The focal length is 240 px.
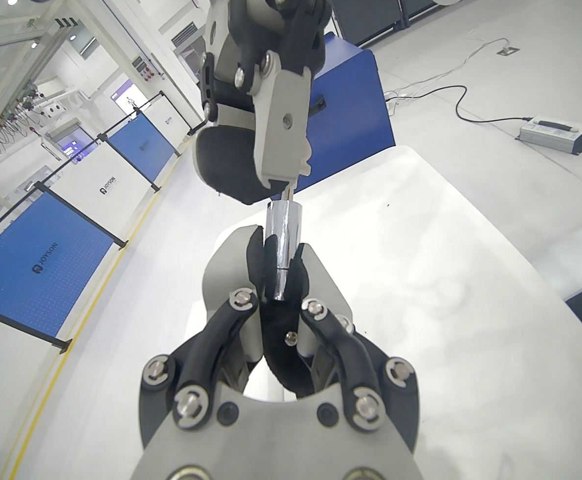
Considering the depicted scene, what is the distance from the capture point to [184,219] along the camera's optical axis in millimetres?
2614

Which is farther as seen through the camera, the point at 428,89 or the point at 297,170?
the point at 428,89

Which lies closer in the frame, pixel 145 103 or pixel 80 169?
pixel 80 169

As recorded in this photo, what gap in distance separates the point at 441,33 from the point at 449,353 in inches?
143.77

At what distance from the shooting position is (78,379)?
5.500 ft

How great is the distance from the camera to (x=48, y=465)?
4.028 feet

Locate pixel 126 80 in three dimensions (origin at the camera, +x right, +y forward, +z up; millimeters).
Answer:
(-3398, 4571, 3302)

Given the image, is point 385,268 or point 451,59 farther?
point 451,59

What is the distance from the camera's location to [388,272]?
1.275 ft

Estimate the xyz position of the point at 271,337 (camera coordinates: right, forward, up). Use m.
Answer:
(-0.009, 0.107, -0.046)

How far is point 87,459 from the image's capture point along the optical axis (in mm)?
1129

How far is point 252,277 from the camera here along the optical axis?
0.323 feet

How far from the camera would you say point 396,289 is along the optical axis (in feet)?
1.188

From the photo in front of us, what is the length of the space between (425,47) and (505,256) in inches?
127.39

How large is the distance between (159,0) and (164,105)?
1905 mm

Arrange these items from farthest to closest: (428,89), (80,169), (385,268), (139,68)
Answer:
(139,68) → (80,169) → (428,89) → (385,268)

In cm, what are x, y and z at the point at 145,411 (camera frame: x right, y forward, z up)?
(-3.9, 5.7, -4.6)

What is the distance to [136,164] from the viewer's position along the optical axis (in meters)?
3.932

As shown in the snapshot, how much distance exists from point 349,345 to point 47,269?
345.7 centimetres

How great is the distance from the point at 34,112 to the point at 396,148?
20.799 feet

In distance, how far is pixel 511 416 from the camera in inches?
8.36

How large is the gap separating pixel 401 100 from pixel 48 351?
4.261m

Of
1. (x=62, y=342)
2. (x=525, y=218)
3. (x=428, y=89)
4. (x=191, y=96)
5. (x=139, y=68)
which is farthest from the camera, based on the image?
(x=191, y=96)
